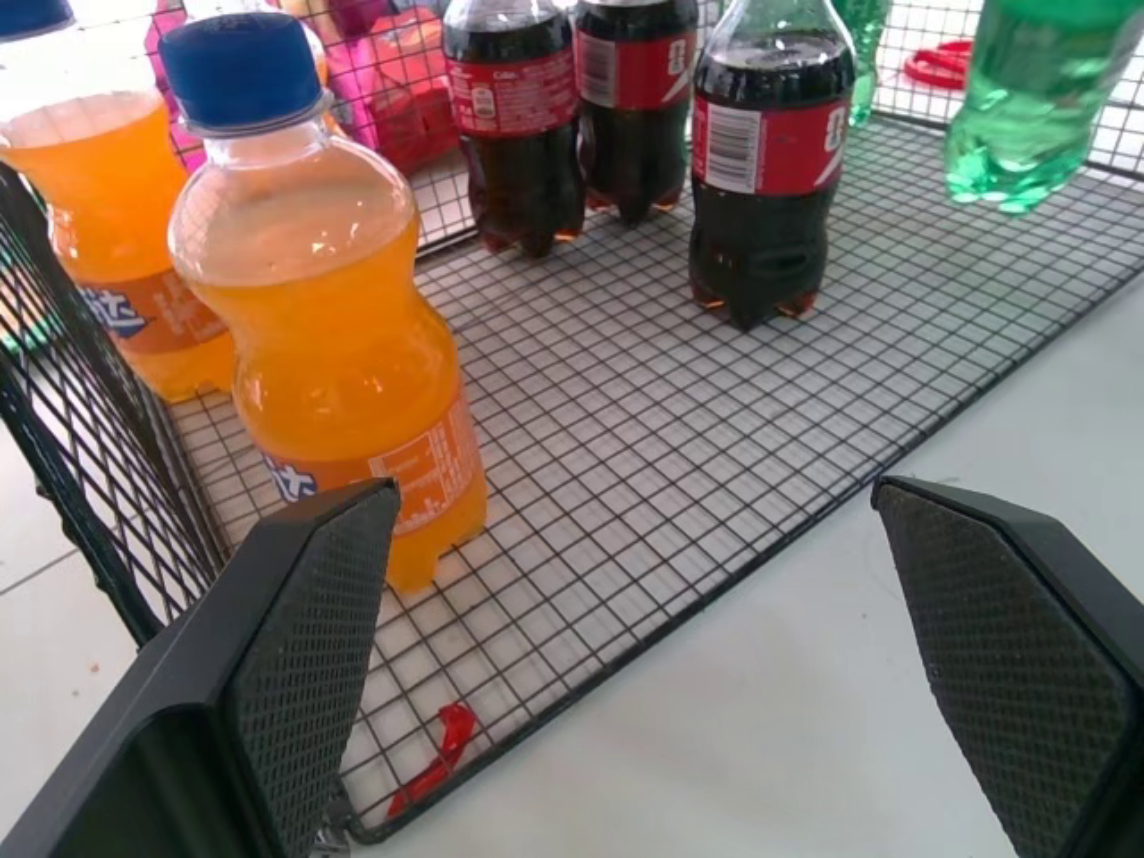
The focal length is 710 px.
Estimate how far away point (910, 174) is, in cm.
42.3
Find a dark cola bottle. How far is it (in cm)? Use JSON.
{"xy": [510, 63], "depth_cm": 30.5}
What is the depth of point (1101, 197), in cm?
38.5
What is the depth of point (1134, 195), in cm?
38.3
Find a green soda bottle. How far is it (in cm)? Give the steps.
Position in the image: (1050, 58)
Edges: (969, 78), (1096, 113)
Apparent size = √((1096 - 969)² + (113 - 78)²) = 132 px
Actual size ≈ 5.9 cm
Distance from the camera = focal length · actual size / apparent size = 710 · 5.9 / 132 = 31.7 cm
